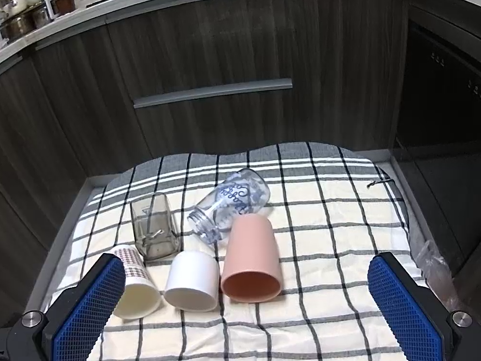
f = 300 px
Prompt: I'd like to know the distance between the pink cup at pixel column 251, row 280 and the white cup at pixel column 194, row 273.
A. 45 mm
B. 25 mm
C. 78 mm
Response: C. 78 mm

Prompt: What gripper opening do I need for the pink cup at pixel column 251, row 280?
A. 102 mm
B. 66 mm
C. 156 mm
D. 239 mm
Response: B. 66 mm

